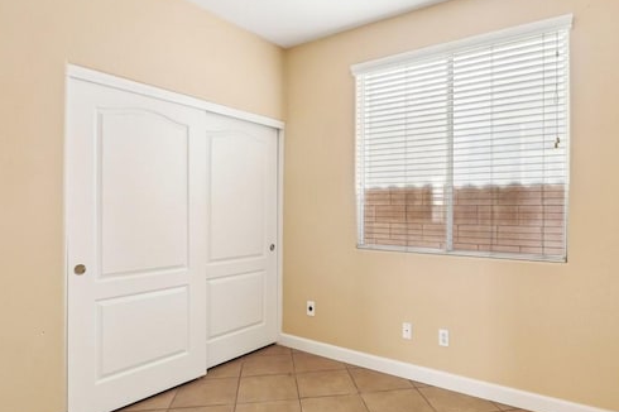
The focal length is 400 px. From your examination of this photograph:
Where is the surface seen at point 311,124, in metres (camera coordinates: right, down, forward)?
(0.03, -0.74, 3.64)

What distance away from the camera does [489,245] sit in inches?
105

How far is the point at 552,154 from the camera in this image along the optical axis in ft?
7.95

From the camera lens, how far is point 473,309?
106 inches

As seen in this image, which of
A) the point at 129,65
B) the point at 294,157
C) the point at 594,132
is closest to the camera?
the point at 594,132

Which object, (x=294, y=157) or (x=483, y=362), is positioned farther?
(x=294, y=157)

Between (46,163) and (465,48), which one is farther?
(465,48)

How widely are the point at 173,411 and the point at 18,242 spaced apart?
4.50 ft

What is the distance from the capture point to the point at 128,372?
2683mm

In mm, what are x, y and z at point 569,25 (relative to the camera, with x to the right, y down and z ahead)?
(1605, -1111, 2348)

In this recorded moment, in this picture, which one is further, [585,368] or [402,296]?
[402,296]

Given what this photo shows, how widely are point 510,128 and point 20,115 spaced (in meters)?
2.90

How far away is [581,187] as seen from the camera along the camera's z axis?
2.31m

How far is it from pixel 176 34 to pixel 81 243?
62.4 inches

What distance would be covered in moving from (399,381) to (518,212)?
5.02ft

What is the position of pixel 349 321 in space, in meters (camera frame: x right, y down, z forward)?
(0.35, 0.99, 3.36)

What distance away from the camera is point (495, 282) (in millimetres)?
2611

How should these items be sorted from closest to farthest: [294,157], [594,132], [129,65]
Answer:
[594,132] → [129,65] → [294,157]

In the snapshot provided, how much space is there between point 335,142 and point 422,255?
1239mm

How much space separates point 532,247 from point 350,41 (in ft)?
7.19

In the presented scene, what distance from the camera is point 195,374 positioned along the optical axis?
3070 millimetres

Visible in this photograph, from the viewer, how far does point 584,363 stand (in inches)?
89.9

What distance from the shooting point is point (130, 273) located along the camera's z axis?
2.71 metres
